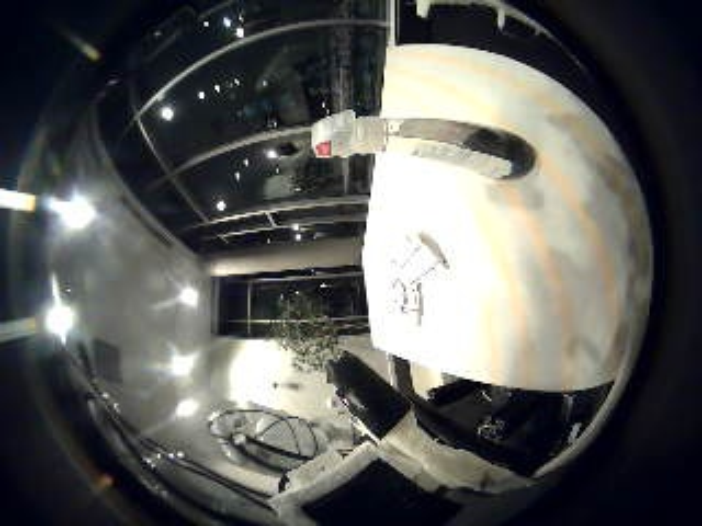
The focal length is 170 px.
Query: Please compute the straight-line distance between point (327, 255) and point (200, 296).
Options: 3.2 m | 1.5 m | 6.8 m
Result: 3.2 m
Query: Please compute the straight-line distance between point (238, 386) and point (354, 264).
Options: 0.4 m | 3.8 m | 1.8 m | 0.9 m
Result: 3.8 m
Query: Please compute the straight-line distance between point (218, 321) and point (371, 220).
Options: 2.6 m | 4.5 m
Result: 4.5 m
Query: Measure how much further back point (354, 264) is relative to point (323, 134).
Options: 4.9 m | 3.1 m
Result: 3.1 m
